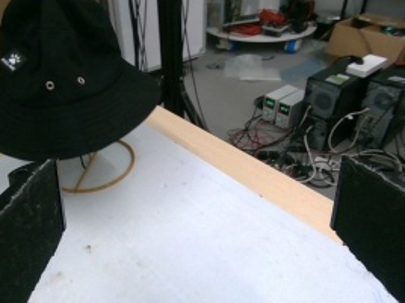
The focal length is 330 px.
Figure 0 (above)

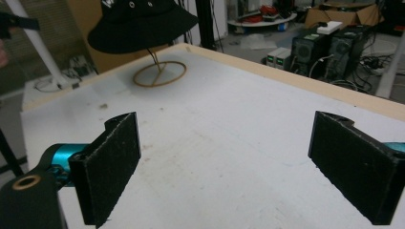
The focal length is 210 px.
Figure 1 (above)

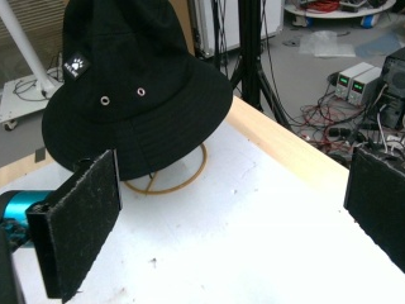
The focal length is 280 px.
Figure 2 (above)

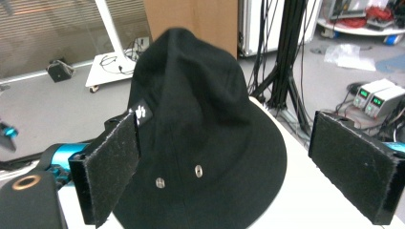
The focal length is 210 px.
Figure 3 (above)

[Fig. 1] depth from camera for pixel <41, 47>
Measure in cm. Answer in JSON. {"answer_cm": 188.0}
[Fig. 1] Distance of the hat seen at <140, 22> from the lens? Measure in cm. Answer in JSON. {"answer_cm": 41.5}
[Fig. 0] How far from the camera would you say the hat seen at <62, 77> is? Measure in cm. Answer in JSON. {"answer_cm": 36.7}
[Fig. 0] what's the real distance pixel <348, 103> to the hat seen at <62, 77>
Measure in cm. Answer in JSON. {"answer_cm": 150.7}
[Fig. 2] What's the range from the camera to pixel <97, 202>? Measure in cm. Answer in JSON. {"answer_cm": 8.2}
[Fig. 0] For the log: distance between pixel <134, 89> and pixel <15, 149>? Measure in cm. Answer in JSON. {"answer_cm": 17.4}
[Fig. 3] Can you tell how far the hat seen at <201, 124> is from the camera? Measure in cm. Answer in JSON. {"answer_cm": 21.8}
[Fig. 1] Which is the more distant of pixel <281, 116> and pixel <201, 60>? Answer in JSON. {"answer": "pixel <201, 60>"}
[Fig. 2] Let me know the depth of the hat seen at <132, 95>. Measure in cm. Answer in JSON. {"answer_cm": 29.4}
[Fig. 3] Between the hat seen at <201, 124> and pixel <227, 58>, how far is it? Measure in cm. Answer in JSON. {"answer_cm": 9.3}
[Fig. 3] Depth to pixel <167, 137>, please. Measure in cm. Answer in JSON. {"answer_cm": 19.5}
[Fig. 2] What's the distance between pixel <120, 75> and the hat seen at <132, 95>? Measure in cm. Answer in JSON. {"answer_cm": 2.3}
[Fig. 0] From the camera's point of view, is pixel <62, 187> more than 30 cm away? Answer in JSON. {"answer": true}
